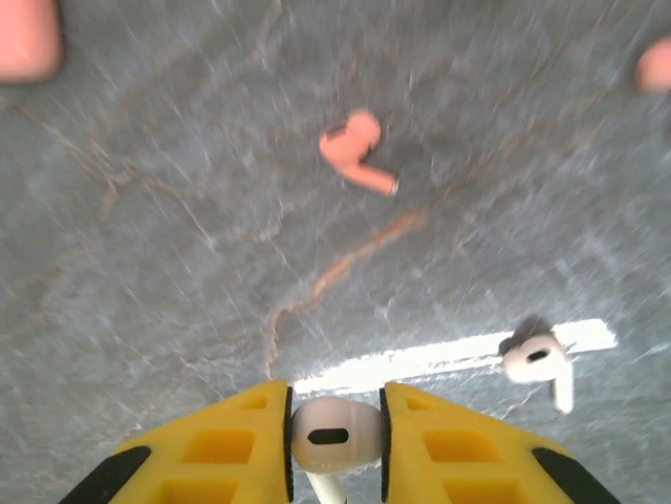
Input: How much farther than the white earbud at pixel <336, 433> is the coral-pink earbud at pixel <356, 156> from the camera?
Output: 6cm
Input: How much farther than pixel <561, 172> is pixel <78, 26> from the camera?
Output: 3cm
Input: What's the z-distance of pixel <523, 106> from the camera?
Output: 14cm
Input: Let me know whether pixel <641, 138> is farther from the camera than 5.5cm. Reply YES or NO.
Output: YES
Input: Work out how far pixel <562, 268> is from the camera's viewpoint.
Output: 15cm
Input: What's the distance from my viewpoint to pixel <380, 221>?
Output: 16cm
Input: Quick one: depth of pixel <327, 39>?
Output: 15cm
